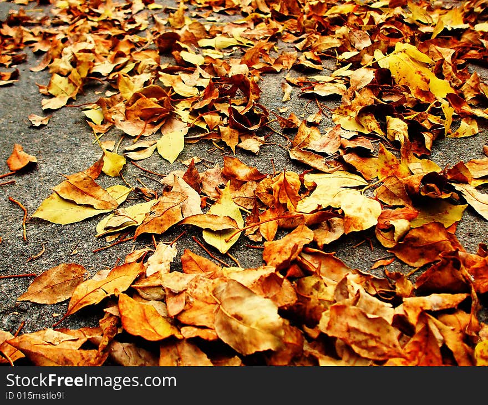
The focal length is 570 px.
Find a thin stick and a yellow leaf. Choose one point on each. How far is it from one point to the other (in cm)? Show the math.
Thin stick: pixel (24, 216), depth ≈ 48.2 cm
Yellow leaf: pixel (73, 209), depth ≈ 47.5 cm
Difference in the image plane ≈ 4.3 cm
Depth difference = 48.2 - 47.5 = 0.7 cm
Straight-line distance = sqrt(difference in the image plane^2 + depth difference^2) = sqrt(4.3^2 + 0.7^2) = 4.4 cm
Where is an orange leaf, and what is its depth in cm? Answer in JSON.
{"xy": [362, 332], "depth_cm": 34.9}
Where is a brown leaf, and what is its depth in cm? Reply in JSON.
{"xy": [55, 352], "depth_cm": 36.2}
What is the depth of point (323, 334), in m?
0.360
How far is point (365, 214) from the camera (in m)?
0.430
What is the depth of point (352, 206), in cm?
43.5
